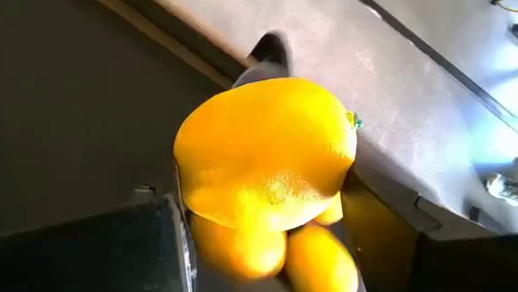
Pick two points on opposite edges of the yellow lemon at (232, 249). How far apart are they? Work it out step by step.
Physical size ≈ 6.1 cm
Edge pixels: (198, 243), (284, 260)
Size in pixels = √((284 - 198)² + (260 - 243)²) = 88 px
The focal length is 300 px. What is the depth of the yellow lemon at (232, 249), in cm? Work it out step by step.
Distance = focal length · physical size / size in pixels = 300 · 6.1 / 88 = 20.8 cm
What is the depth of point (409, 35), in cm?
173.4
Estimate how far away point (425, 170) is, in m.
1.510
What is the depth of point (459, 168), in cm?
159.9
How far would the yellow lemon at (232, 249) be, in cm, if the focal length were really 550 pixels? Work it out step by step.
Distance = focal length · physical size / size in pixels = 550 · 6.1 / 88 = 38.1 cm
